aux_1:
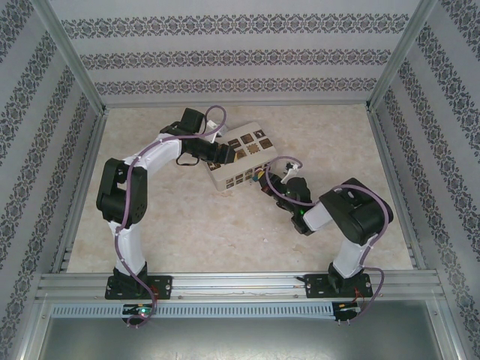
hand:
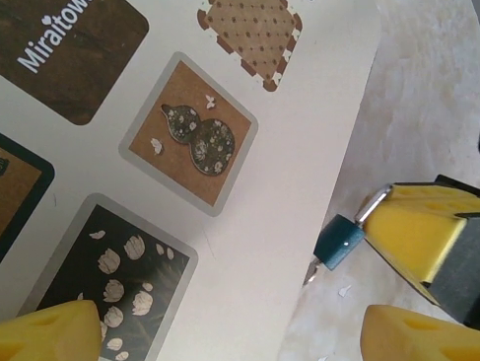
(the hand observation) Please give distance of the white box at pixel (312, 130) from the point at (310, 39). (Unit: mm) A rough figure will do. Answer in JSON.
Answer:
{"answer_mm": 38}
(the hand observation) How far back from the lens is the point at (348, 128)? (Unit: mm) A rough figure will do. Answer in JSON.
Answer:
{"answer_mm": 171}
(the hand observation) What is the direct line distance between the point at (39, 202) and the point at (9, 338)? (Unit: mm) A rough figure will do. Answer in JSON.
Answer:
{"answer_mm": 32}
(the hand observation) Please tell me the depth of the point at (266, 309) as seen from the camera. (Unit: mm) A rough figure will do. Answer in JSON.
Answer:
{"answer_mm": 133}
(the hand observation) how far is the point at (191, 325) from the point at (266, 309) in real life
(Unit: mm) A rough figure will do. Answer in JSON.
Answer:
{"answer_mm": 30}
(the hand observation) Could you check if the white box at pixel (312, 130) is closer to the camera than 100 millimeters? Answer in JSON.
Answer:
{"answer": false}
